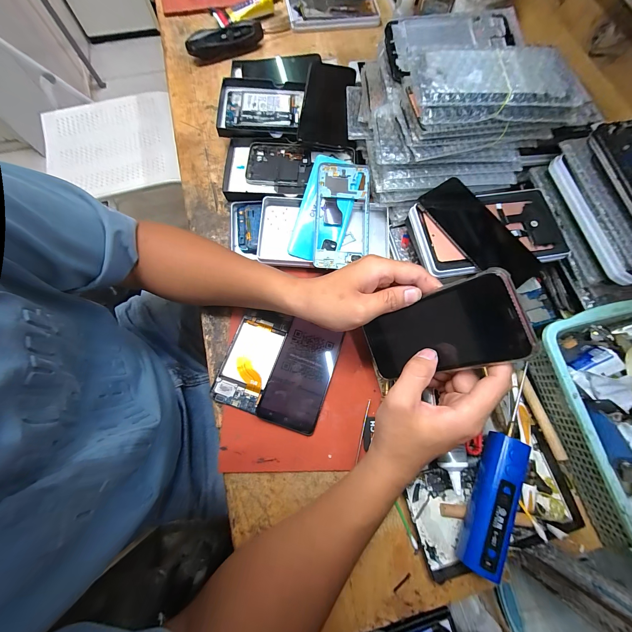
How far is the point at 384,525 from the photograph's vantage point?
300 mm

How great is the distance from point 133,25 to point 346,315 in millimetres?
1911

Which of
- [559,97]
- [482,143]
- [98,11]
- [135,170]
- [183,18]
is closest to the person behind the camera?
[559,97]

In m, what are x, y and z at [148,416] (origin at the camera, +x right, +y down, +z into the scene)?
(-0.208, 0.125, 0.334)

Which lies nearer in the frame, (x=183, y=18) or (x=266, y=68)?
(x=266, y=68)

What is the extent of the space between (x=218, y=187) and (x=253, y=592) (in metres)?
0.487

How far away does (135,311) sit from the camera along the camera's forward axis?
1.531ft

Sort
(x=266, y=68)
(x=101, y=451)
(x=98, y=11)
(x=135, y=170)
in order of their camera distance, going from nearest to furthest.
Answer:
(x=101, y=451)
(x=266, y=68)
(x=135, y=170)
(x=98, y=11)

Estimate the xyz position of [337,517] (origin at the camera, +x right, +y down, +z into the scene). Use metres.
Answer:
(0.019, 0.177, 0.236)

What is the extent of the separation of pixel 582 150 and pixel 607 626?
45.4 cm

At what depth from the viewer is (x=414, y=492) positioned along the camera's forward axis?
30.6cm

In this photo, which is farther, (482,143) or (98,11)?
(98,11)

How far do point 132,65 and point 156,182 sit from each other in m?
1.283

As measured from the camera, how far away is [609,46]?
320 mm

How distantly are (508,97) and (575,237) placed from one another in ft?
0.615

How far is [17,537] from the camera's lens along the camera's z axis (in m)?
0.168

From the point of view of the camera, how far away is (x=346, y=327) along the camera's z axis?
25.9 centimetres

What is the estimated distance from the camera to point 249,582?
23.9 centimetres

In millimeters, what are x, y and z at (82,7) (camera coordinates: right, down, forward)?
(-1019, -1348, 1172)

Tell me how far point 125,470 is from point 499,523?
0.368 m

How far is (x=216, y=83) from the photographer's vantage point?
478 millimetres

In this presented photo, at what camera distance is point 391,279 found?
255mm
